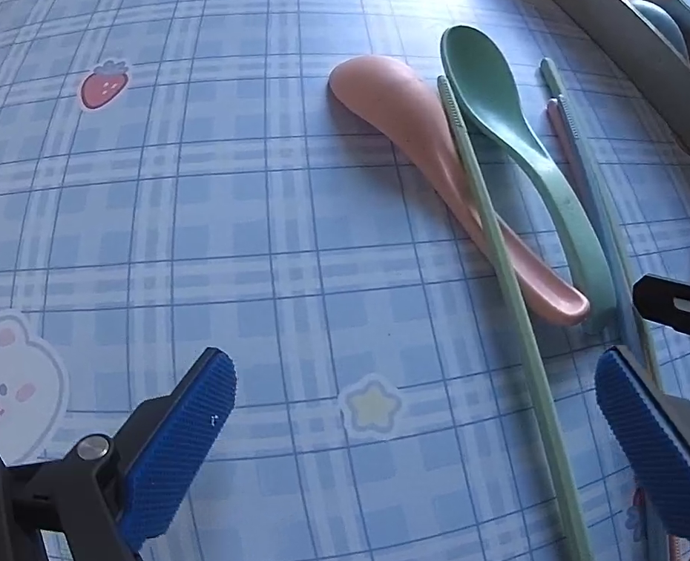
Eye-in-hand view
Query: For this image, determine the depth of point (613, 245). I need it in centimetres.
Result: Somewhere near 16.4 cm.
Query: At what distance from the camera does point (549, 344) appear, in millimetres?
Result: It's roughly 154 mm from the lens.
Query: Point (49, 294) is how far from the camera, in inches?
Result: About 5.5 in.
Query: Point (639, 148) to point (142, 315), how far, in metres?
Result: Close to 0.245 m.
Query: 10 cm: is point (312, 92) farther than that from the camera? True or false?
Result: True
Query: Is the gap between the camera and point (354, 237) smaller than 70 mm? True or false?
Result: False
